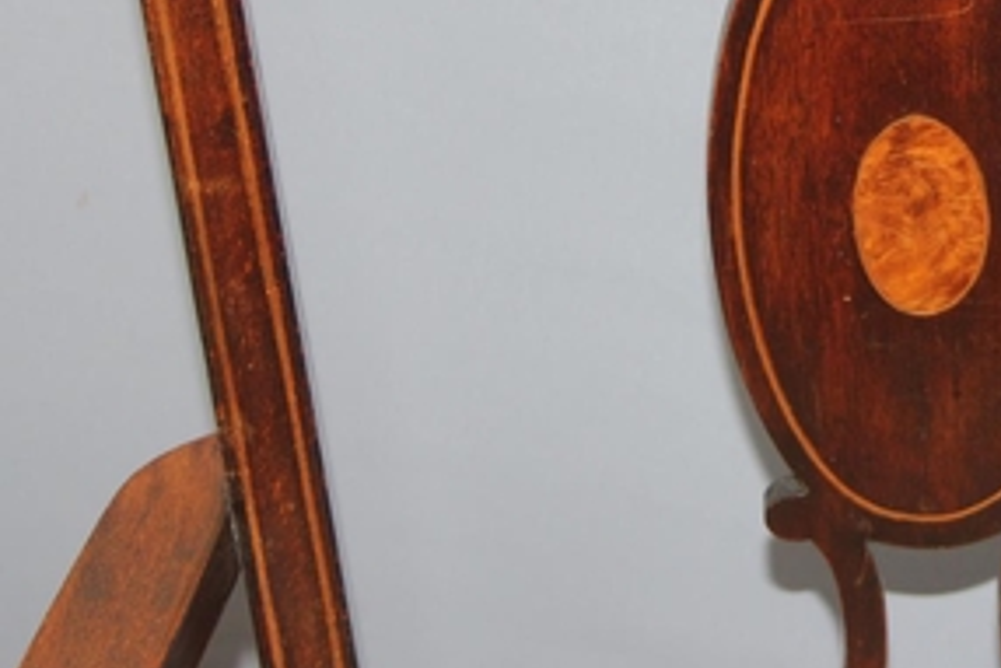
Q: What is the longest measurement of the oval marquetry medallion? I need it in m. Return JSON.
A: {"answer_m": 0.06}
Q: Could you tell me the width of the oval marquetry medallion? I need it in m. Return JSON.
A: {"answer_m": 0.04}
